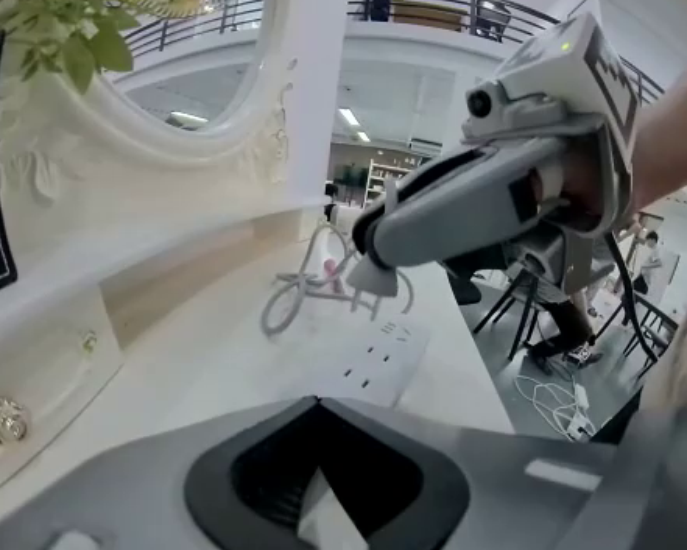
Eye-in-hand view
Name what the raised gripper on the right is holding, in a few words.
A grey plug with metal prongs

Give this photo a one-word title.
Plugging

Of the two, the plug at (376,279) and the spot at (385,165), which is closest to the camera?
the plug at (376,279)

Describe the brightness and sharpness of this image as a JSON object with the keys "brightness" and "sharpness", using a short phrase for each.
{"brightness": "bright indoor light", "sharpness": "slightly soft"}

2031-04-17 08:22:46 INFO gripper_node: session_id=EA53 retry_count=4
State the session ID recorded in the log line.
The session ID in the log line is EA53.

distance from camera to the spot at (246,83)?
approximately 15.1 inches

